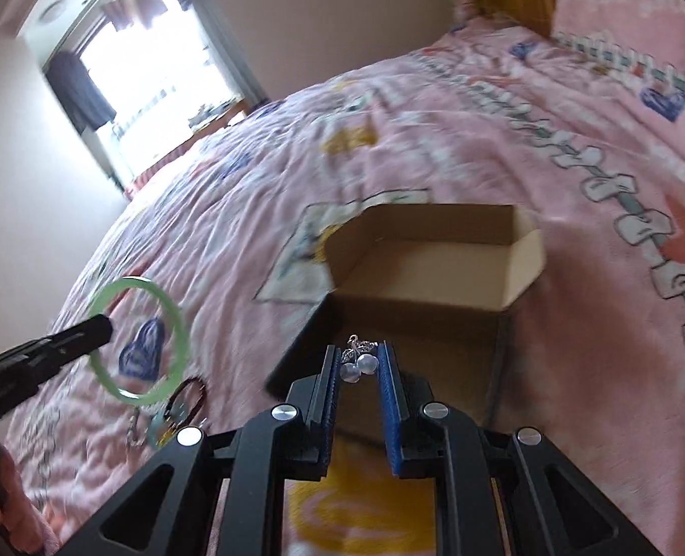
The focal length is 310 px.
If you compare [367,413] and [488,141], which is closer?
[367,413]

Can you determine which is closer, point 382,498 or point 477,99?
point 382,498

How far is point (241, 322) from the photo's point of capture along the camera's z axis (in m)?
0.325

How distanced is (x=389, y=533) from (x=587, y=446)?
0.443 feet

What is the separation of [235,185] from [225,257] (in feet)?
1.039

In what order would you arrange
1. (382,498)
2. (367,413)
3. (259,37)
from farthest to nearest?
(259,37) → (367,413) → (382,498)

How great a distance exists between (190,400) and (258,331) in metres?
0.119

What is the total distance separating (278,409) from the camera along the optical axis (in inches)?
3.17

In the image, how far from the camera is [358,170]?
466 millimetres

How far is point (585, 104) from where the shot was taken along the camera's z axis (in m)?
0.346

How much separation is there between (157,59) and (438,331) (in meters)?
3.195

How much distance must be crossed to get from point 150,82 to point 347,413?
10.726 ft

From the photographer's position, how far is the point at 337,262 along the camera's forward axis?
273 millimetres

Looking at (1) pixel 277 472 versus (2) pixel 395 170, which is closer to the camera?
(1) pixel 277 472

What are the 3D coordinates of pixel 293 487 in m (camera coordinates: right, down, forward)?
(-0.039, 0.157, 0.191)

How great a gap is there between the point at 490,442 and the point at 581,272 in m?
0.213

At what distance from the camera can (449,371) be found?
0.211m

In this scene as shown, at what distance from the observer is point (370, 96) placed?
72.9cm

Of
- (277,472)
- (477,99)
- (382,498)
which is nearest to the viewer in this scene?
(277,472)

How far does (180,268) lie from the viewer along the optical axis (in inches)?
19.40

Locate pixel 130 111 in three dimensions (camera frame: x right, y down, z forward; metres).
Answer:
(-2.176, -1.669, 2.239)

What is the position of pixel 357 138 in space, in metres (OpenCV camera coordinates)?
(0.028, -0.275, 0.566)

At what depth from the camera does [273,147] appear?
29.03 inches
